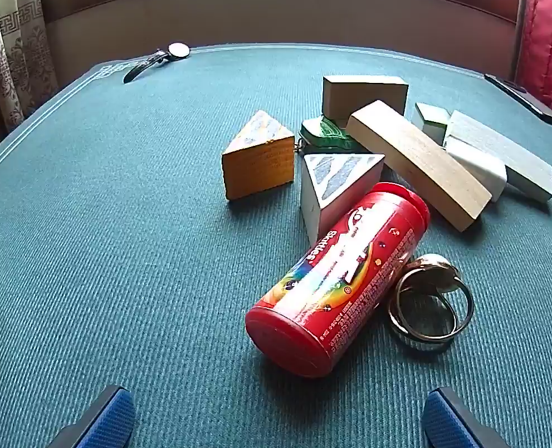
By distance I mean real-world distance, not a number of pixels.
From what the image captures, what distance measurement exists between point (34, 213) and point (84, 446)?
177 millimetres

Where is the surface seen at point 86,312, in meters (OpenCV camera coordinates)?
(-0.084, 0.036, 0.130)

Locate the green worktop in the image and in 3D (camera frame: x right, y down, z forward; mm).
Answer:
(166, 256), at (-51, 14, 154)

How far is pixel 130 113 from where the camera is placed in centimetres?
29.4

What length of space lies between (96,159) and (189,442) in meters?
0.214

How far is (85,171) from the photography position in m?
0.220

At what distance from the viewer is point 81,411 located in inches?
3.82

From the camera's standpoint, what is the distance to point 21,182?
221 millimetres

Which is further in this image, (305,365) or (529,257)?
(529,257)

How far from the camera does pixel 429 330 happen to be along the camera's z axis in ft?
0.408

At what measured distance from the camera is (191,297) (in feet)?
0.448

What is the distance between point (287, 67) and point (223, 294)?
1.077ft

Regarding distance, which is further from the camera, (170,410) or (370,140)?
(370,140)

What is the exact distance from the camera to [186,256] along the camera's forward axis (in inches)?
6.07

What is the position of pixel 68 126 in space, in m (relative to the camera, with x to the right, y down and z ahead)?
(-0.208, -0.109, 0.294)

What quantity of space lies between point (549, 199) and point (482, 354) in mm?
157

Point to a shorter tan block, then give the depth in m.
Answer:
[364,92], 0.209 m

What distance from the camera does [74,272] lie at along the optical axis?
148 millimetres

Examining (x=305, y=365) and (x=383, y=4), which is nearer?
(x=305, y=365)
